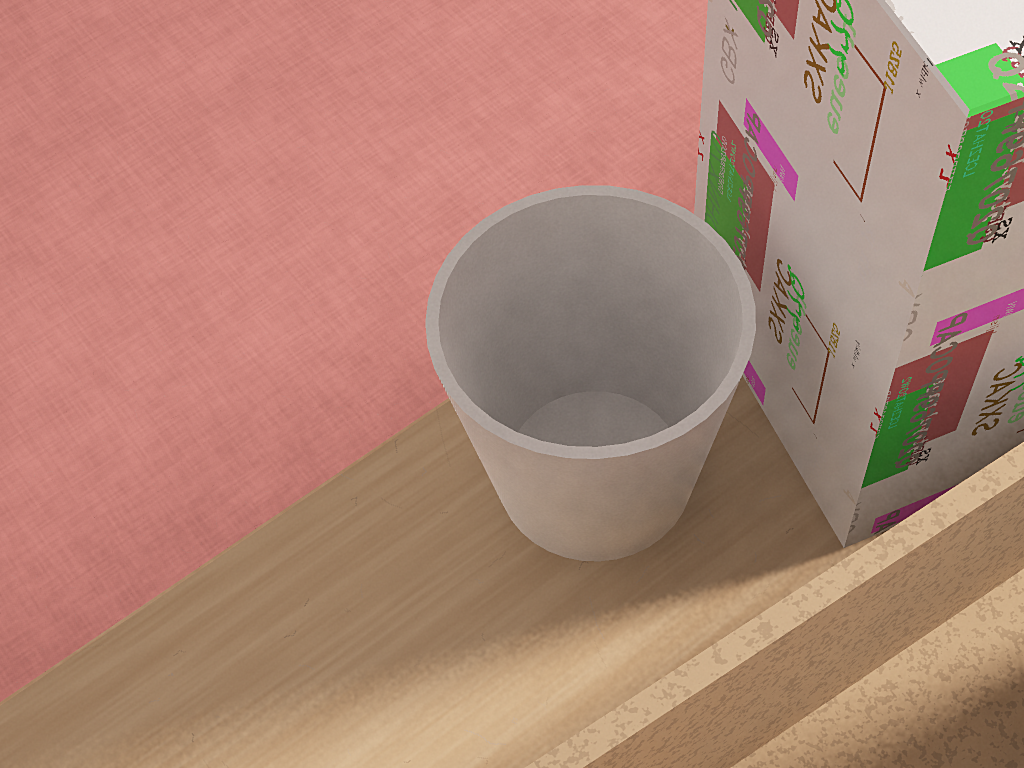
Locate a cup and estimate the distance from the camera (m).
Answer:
(591, 360), 0.412 m

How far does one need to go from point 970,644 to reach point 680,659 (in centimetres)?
7.1

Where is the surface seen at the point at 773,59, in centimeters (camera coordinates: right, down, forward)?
(5.5, -6.9, 32.3)

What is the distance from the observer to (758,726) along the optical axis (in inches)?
13.79

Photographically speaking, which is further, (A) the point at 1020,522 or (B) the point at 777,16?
(A) the point at 1020,522

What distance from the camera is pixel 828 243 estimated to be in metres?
0.331

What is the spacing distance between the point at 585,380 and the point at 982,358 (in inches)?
4.63

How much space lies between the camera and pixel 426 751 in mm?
375

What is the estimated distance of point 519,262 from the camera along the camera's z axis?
0.377 metres

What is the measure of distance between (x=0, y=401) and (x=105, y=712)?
121.7 cm

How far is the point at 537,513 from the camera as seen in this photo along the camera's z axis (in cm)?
37.3

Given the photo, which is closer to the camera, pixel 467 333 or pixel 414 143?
pixel 467 333

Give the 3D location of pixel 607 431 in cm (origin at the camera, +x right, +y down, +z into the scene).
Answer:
(2.6, 1.3, 41.4)

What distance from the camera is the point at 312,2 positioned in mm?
1796

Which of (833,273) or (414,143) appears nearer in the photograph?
(833,273)

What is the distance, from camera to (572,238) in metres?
0.377

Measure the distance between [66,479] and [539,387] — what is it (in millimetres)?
1154

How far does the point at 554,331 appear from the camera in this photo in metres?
0.400
